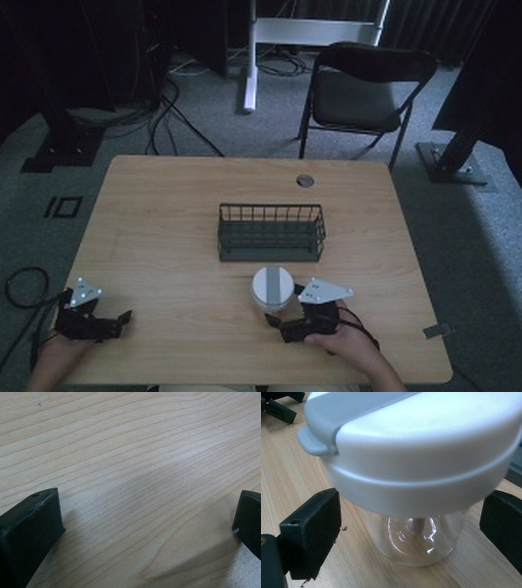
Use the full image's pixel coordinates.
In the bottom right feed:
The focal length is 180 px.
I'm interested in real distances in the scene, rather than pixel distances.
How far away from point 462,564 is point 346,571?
0.087 meters

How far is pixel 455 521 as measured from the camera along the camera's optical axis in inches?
6.02

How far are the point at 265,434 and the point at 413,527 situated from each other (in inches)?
11.86

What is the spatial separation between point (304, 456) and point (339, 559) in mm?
162

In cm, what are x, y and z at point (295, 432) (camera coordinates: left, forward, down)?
(15.9, 29.1, -9.5)

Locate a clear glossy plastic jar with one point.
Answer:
[416, 535]

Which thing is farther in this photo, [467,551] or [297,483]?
[297,483]

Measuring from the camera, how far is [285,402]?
386mm

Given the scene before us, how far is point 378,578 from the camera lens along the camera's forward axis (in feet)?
0.424

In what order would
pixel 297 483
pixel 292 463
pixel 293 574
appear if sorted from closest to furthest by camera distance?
pixel 293 574 < pixel 297 483 < pixel 292 463

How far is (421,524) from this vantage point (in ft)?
0.467

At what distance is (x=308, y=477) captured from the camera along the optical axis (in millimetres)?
213

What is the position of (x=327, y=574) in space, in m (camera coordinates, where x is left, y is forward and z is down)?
(0.049, 0.135, 0.064)

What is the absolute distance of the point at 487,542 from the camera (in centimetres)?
13.8

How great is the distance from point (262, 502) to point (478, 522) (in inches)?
8.65

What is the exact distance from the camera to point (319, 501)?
7.6cm

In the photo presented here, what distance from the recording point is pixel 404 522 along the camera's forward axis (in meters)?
0.155

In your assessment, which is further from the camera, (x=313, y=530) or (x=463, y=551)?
(x=463, y=551)

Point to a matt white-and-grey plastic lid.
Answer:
[424,445]
